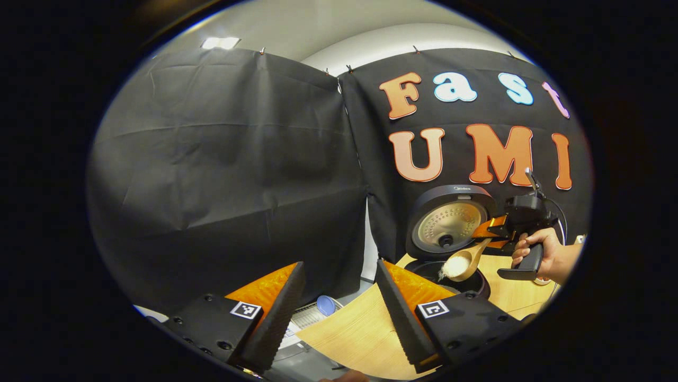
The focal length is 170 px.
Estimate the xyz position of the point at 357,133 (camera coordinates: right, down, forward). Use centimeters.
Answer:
(13.6, -46.5, 112.4)

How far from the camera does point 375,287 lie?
500mm

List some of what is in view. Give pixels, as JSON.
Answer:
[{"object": "wooden spoon", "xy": [462, 262]}]

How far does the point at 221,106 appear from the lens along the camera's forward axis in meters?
0.454

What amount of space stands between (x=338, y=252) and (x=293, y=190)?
1.889 feet

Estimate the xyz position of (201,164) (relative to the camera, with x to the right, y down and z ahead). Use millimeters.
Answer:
(-456, -105, 419)

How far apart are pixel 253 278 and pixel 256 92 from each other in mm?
908

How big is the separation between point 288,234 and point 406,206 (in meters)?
0.729

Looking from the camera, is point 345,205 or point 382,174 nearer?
point 345,205

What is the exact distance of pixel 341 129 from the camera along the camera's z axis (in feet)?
3.506

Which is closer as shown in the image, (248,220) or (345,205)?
(248,220)

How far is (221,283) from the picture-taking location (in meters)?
0.433

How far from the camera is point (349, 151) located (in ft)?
3.582

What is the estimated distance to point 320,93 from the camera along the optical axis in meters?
0.950

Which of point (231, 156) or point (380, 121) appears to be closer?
point (231, 156)

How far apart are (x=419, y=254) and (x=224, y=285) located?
2.279 feet

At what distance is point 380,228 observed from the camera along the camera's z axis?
1238 millimetres

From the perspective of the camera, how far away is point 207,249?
0.413m
